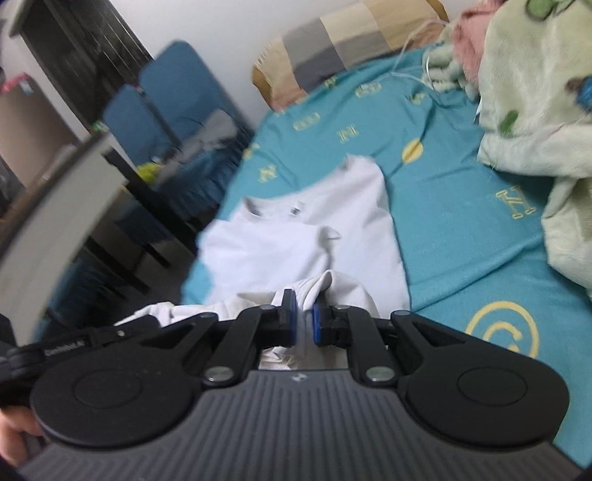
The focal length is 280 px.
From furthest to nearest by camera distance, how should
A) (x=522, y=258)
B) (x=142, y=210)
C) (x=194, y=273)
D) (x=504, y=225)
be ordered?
(x=142, y=210), (x=194, y=273), (x=504, y=225), (x=522, y=258)

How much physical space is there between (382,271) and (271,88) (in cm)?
95.8

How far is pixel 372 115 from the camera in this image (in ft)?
1.724

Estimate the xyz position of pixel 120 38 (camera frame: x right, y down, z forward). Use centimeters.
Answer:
(-99.6, -106.1, 99.5)

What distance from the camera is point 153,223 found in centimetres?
114.9

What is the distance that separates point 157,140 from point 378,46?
1117 mm

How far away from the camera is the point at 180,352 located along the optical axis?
67mm

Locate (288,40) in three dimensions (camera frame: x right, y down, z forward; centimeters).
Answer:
(-4.7, -70.5, 84.7)

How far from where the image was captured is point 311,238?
0.316 metres

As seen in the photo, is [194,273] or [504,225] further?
[194,273]

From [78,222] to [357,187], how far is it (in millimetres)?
700

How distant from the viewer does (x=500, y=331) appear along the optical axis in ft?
0.573

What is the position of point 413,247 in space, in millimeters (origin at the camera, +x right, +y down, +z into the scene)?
(121, 19, 279)

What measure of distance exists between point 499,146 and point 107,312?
6.771ft

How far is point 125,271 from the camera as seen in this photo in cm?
132.4

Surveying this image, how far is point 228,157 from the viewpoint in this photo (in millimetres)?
1032

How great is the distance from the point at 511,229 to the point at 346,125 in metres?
0.408

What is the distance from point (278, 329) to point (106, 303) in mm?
1945

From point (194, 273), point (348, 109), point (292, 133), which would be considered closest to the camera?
point (194, 273)

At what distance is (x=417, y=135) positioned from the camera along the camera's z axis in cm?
39.9

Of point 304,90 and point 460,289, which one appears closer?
point 460,289

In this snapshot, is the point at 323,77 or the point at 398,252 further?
the point at 323,77

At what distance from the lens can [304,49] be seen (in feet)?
2.661
